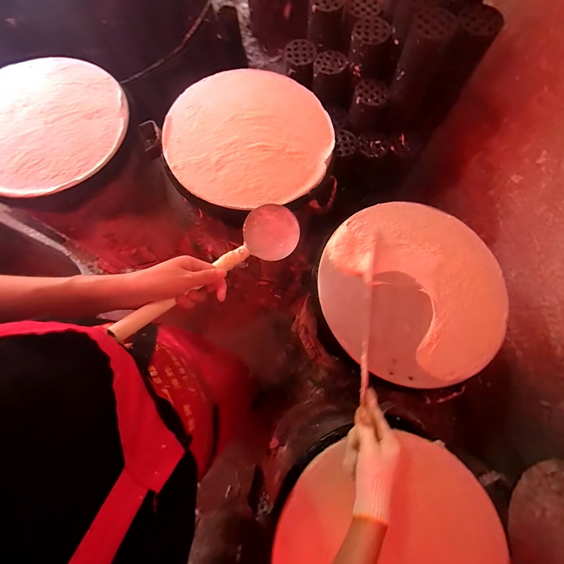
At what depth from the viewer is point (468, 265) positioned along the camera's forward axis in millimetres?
578

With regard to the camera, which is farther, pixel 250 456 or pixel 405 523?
pixel 250 456

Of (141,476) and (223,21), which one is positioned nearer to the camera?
(141,476)

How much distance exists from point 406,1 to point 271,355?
4.125 ft

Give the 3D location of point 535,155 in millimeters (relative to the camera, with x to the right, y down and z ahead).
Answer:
(714, -358, 793)

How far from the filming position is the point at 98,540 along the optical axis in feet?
0.573

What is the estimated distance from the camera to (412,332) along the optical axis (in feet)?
1.736

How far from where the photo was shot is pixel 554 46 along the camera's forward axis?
700mm

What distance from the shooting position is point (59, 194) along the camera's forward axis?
604 millimetres

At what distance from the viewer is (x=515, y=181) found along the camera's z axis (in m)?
0.861

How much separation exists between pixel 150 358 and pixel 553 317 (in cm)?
110.7

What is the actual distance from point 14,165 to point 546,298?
4.699 feet

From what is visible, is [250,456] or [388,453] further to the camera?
[250,456]

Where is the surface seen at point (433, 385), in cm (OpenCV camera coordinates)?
(27.5, 18.7, 50.9)

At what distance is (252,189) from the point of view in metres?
0.595

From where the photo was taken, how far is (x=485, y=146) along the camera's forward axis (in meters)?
0.923

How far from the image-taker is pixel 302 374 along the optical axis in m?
1.260

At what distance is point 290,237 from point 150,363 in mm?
292

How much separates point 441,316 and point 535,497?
576 millimetres

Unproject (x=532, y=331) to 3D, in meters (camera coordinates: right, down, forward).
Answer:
(0.824, 0.162, 0.926)

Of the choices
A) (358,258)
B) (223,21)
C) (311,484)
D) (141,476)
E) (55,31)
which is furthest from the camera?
(223,21)

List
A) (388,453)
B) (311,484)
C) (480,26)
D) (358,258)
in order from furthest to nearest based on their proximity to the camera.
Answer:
(480,26) → (358,258) → (311,484) → (388,453)

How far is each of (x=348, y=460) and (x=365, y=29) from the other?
102.2 centimetres
